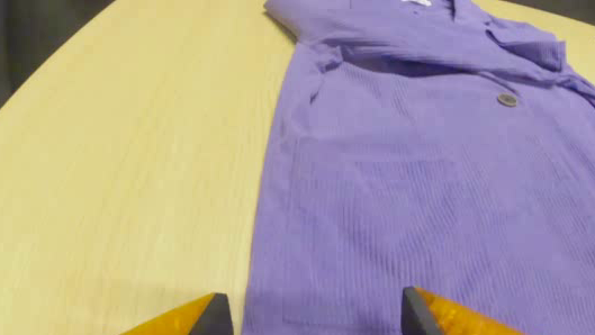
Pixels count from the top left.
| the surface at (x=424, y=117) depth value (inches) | 11.5 |
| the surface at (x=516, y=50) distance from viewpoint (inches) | 14.7 |
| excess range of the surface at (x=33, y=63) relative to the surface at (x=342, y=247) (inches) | 26.1 |
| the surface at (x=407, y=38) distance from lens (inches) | 13.4 |
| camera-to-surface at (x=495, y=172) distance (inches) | 9.8 |
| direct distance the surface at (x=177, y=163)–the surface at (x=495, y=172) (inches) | 9.6 |
